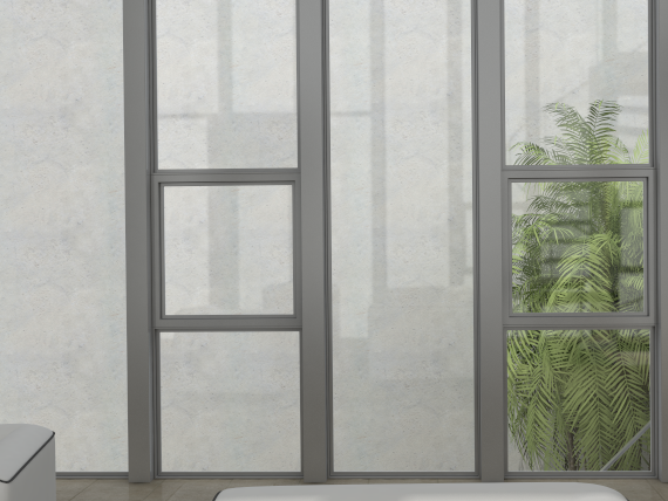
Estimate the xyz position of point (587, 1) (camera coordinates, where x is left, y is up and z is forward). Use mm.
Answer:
(-1313, 1290, 5311)

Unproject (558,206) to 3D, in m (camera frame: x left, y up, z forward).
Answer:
(-1.17, 0.23, 5.35)

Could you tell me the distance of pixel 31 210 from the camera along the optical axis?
5.60m

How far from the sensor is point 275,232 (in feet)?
18.0

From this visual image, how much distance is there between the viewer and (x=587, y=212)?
5332 mm

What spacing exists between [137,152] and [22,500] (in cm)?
292

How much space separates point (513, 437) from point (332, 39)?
2.29 m

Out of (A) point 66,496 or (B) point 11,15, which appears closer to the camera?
(A) point 66,496

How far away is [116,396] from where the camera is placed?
18.3 feet

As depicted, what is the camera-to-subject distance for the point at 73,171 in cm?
558

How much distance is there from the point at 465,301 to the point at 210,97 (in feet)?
5.63

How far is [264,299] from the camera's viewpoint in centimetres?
550

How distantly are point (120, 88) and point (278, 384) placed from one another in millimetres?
1772

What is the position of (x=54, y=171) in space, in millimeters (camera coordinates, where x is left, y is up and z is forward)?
(1476, 419, 5586)

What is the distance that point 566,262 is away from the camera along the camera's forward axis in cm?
534

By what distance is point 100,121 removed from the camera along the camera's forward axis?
556 centimetres

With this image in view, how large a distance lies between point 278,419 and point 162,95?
182cm

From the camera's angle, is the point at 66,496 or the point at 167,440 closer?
the point at 66,496

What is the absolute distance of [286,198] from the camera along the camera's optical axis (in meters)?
5.48

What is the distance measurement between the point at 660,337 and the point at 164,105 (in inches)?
112
